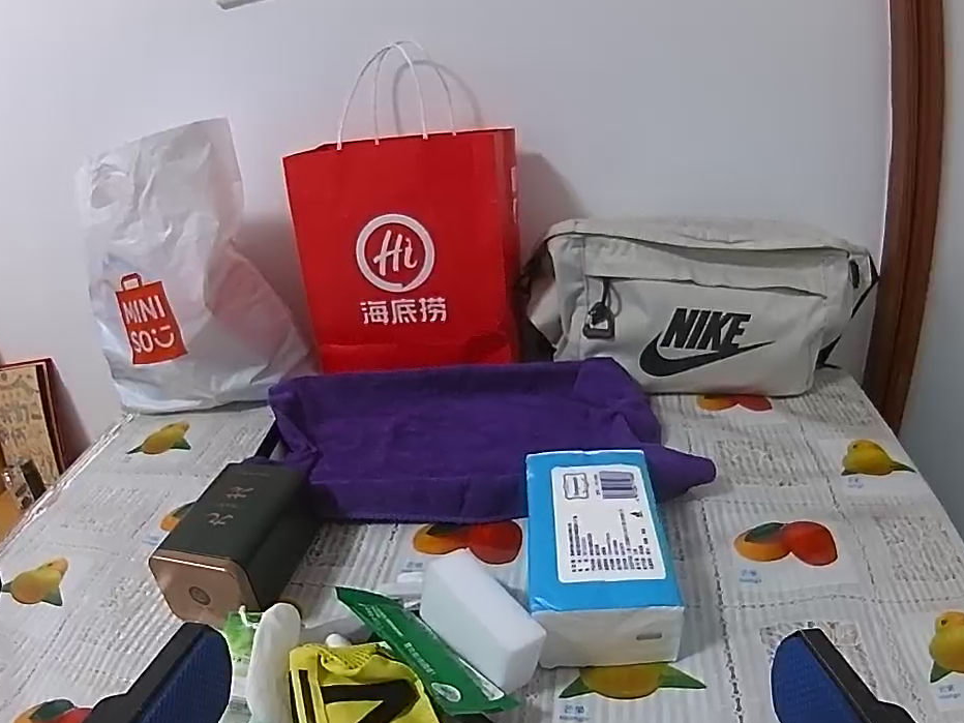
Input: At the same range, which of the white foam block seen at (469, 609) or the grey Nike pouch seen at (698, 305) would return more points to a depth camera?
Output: the grey Nike pouch
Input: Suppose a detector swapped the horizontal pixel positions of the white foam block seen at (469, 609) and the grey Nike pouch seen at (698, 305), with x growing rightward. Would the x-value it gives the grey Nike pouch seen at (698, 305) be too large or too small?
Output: too small
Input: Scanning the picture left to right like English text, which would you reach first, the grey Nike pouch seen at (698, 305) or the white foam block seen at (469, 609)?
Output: the white foam block
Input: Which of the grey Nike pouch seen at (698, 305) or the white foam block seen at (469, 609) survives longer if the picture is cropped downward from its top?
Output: the white foam block
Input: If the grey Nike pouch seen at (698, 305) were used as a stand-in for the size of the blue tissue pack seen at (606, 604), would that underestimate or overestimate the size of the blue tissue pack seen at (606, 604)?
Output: overestimate
